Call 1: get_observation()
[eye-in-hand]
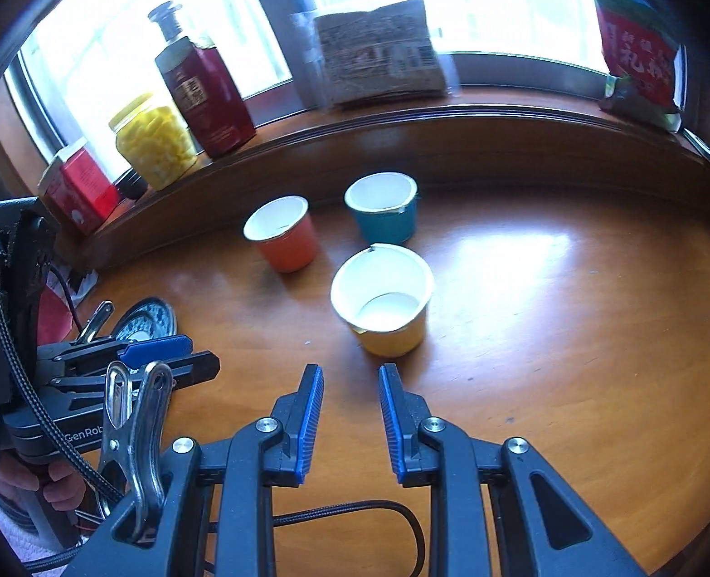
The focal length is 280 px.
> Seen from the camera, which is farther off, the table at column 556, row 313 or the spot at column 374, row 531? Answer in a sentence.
The table at column 556, row 313 sits farther back.
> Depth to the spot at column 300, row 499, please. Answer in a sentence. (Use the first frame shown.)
Its depth is about 0.149 metres.
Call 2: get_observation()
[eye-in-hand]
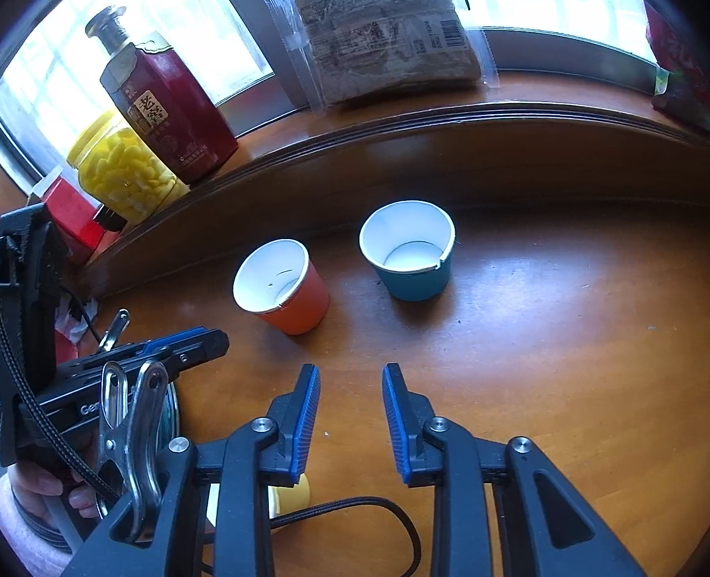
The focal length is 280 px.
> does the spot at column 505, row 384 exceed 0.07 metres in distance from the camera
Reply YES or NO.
YES
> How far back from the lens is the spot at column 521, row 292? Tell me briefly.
Close to 0.176 metres.
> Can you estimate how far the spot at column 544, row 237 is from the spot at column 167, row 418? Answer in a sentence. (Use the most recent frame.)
My estimate is 0.365 metres.
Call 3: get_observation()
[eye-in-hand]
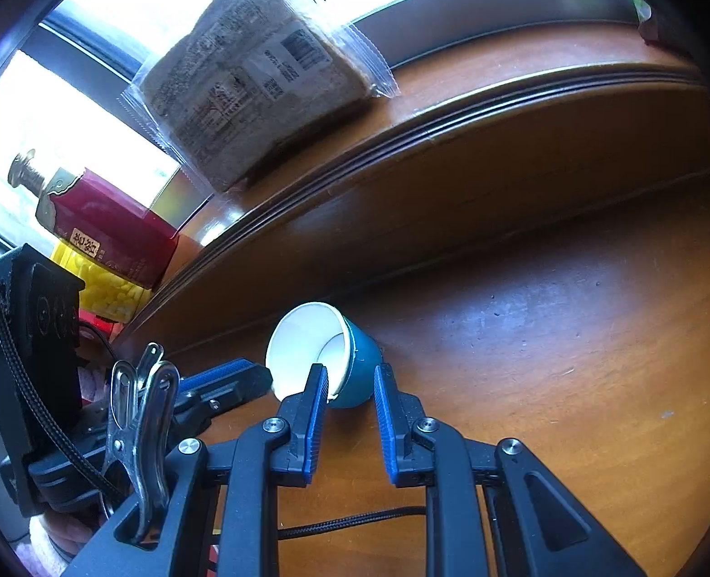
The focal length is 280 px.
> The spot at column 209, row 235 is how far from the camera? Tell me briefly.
Around 0.194 metres.
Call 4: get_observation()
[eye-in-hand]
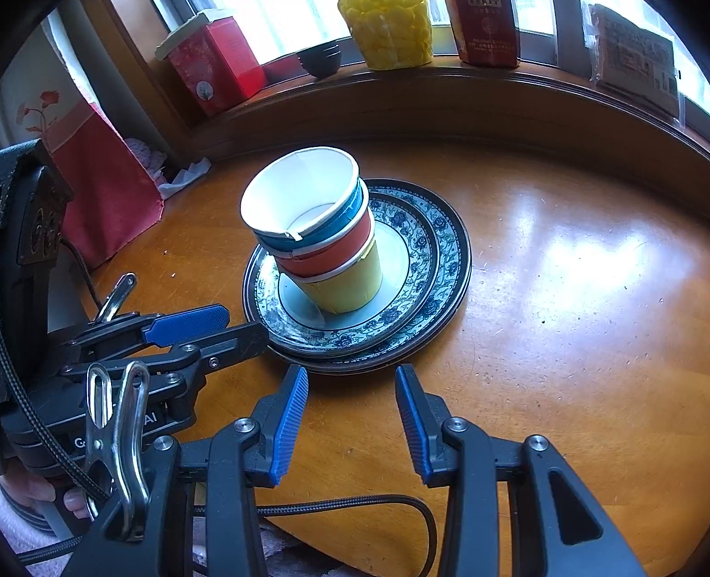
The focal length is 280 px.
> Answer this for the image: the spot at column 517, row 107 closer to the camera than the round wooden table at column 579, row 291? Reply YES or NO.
NO
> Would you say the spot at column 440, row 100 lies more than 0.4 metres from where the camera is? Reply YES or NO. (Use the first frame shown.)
NO
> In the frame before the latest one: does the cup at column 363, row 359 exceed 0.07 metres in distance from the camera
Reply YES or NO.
YES
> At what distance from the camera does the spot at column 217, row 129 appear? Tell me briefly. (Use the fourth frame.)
Roughly 0.429 metres.
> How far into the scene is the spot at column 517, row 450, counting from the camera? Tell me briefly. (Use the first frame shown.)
Close to 0.062 metres.
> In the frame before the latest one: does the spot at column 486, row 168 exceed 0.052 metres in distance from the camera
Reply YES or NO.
YES
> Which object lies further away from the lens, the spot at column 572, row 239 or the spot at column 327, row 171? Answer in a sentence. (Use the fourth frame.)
It would be the spot at column 572, row 239.
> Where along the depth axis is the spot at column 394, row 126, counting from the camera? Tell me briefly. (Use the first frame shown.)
Looks like 0.242 metres.
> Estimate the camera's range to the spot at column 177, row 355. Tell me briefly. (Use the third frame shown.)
About 0.360 metres from the camera.
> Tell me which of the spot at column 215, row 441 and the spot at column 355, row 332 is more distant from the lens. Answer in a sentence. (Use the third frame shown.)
That's the spot at column 215, row 441.
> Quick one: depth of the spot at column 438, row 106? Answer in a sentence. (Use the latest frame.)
It's 0.269 metres away.
